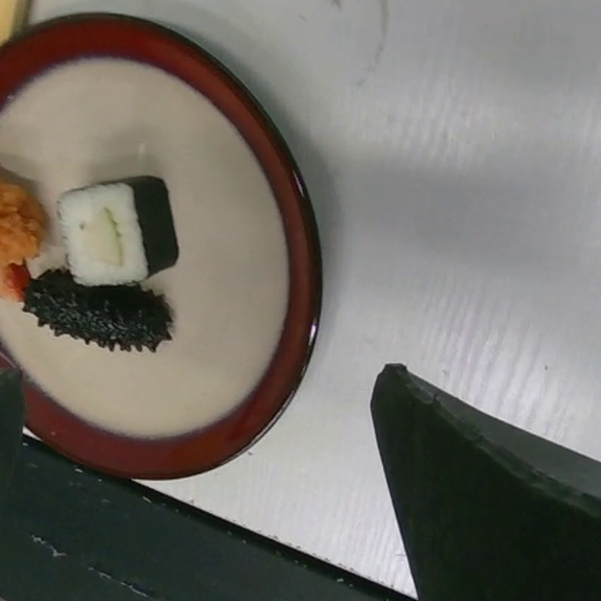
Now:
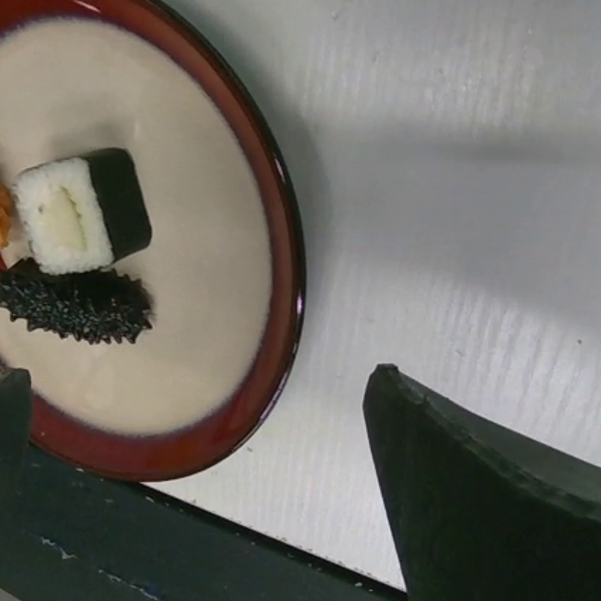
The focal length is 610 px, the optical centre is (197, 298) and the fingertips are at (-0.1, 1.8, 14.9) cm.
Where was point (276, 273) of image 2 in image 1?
[293, 295]
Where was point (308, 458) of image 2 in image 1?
[305, 463]
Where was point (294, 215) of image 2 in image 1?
[315, 245]
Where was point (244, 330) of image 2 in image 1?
[258, 344]
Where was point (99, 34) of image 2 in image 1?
[145, 75]
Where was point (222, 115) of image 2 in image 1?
[253, 152]
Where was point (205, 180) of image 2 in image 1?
[232, 209]
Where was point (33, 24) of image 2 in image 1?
[83, 61]
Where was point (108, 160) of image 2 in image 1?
[146, 186]
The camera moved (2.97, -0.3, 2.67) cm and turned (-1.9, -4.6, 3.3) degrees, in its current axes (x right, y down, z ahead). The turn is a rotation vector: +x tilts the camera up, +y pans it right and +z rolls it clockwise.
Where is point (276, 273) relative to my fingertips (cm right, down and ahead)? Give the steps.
In image 1: (293, 295)
Lens distortion: small
With the camera's turn undone = (293, 295) rotated by (1.9, 4.6, -3.3) degrees = (343, 268)
Disparity in x = 343 - 276 = 67 px
Pixels from centre = 343 - 197 = 146 px
Depth = (focal length · move right - pixels from centre · move ahead) / disparity = (610 · 2.97 - 146 · 2.67) / 67 = (1811.7 - 389.82) / 67 = 1421.88 / 67 = 21.2 cm
Right of the camera = (x - centre x) · depth / focal length = (276 - 197) · 21.2 / 610 = 2.7 cm
Down from the camera = (y - centre y) · depth / focal length = (273 - 298) · 21.2 / 610 = -0.9 cm
From the fingertips = (right, down, depth) - fingertips = (2.7, -0.9, 21.2) - (-0.1, 1.8, 14.9) = (2.8, -2.7, 6.3) cm
Between the fingers? no
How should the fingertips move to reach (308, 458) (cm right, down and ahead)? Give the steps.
In image 1: (305, 463)
Lens distortion: small
With the camera's turn undone = (305, 463) rotated by (1.9, 4.6, -3.3) degrees = (364, 436)
Disparity in x = 364 - 308 = 56 px
Pixels from centre = 364 - 197 = 167 px
Depth = (focal length · move right - pixels from centre · move ahead) / disparity = (610 · 2.97 - 167 · 2.67) / 56 = (1811.7 - 445.89) / 56 = 1365.81 / 56 = 24.4 cm
Right of the camera = (x - centre x) · depth / focal length = (308 - 197) · 24.4 / 610 = 4.4 cm
Down from the camera = (y - centre y) · depth / focal length = (458 - 298) · 24.4 / 610 = 6.4 cm
From the fingertips = (right, down, depth) - fingertips = (4.4, 6.4, 24.4) - (-0.1, 1.8, 14.9) = (4.5, 4.6, 9.5) cm
Between the fingers? no
